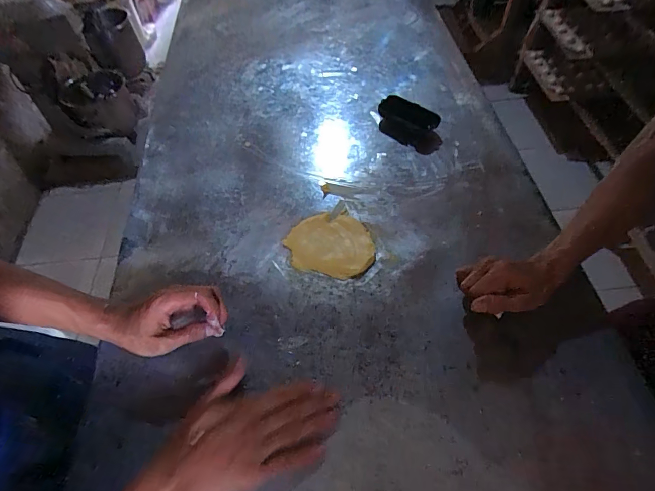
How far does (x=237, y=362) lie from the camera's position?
44.4 centimetres

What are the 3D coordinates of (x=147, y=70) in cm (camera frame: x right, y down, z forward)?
(-117.8, -114.5, 244.6)

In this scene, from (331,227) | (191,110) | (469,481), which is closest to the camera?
(469,481)

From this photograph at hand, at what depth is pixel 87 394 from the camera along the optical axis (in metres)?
0.42

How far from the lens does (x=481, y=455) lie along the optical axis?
0.38 m

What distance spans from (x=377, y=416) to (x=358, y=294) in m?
0.14

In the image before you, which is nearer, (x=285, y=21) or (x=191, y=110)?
(x=191, y=110)

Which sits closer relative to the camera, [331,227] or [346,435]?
[346,435]

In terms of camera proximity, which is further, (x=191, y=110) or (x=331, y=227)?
(x=191, y=110)

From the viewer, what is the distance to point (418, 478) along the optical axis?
37.4 cm

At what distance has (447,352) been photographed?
0.44m

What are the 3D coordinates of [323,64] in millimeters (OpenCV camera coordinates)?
(-9, -393, 809)

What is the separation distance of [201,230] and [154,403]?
245 mm

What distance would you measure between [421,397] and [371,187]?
316mm

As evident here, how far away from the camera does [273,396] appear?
41.1 centimetres

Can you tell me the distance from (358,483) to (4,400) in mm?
382

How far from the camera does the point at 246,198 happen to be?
601 millimetres

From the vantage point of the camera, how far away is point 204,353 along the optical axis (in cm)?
45.0

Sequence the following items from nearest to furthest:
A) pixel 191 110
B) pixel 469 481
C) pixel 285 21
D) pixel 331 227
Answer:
1. pixel 469 481
2. pixel 331 227
3. pixel 191 110
4. pixel 285 21

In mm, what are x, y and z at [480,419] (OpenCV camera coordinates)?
(164, 187, 401)

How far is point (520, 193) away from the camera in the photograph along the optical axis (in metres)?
0.57

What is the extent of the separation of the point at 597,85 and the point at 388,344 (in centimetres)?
214.1

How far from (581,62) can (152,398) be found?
225.9 centimetres
